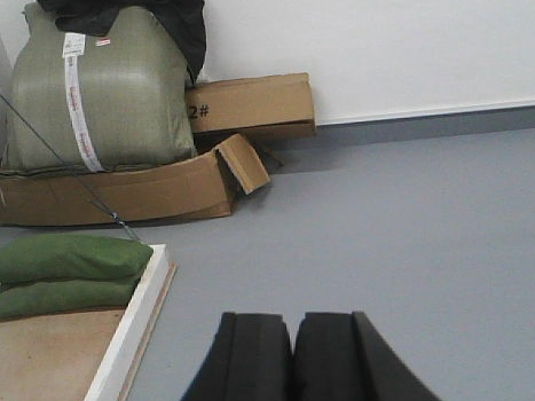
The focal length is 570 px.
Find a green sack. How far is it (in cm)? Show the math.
Pixel: (45, 256)
Edges: (61, 233), (63, 278)
Apparent span = √((63 − 61)² + (278 − 233)²) = 45 px
Physical span ≈ 13.6 cm
Depth = focal length × physical span ÷ apparent span = 570 × 13.6 ÷ 45 = 172.3 cm
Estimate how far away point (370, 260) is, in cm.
172.0
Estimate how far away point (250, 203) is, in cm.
214.8
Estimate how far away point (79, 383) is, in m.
1.38
